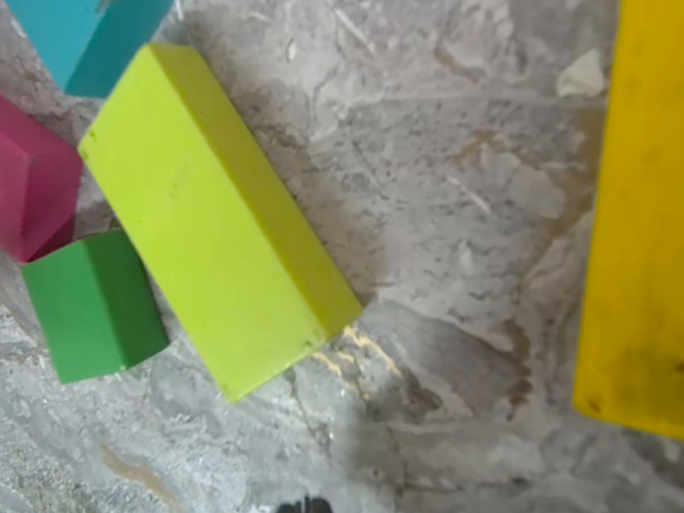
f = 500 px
Could you tell me the width of the matte lime block located at x=248, y=277, in centimeters? Just the number.
3.2
wondering how long the matte lime block located at x=248, y=277 is
Measure in centimeters. Just the number.
6.0
